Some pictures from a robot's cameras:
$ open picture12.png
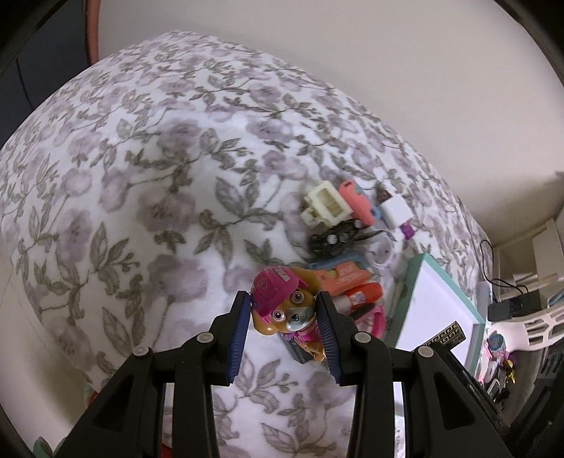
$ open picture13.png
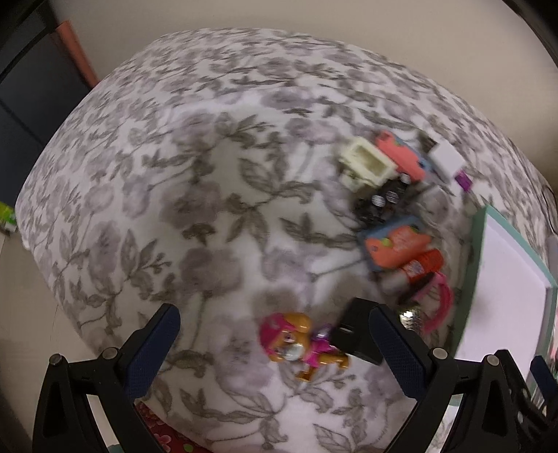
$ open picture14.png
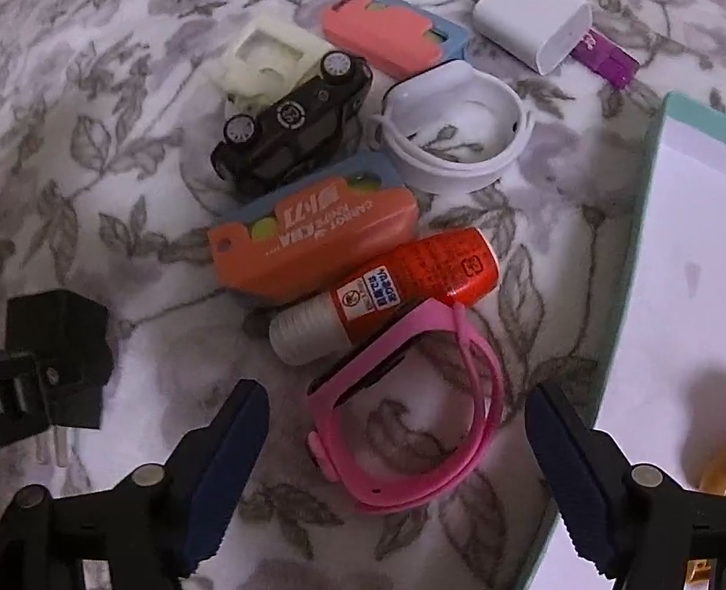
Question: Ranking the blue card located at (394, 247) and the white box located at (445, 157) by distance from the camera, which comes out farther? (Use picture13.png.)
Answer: white box

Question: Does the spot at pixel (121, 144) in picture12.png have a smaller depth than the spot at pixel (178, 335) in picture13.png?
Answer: No.

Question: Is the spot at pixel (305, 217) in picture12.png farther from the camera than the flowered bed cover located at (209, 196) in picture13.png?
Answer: Yes.

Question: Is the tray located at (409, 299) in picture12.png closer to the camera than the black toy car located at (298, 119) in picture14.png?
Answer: No.

